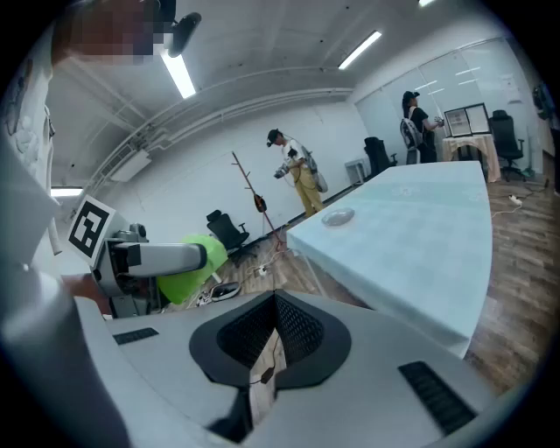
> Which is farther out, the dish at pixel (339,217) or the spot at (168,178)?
the spot at (168,178)
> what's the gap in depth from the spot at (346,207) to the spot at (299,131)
~242cm
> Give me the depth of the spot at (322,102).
~312cm
